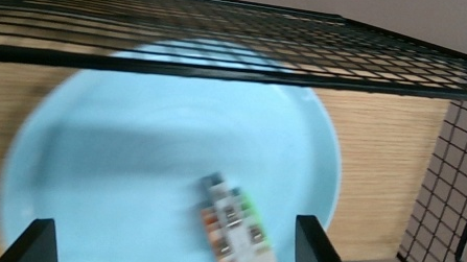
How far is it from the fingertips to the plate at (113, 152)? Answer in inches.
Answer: 2.9 inches
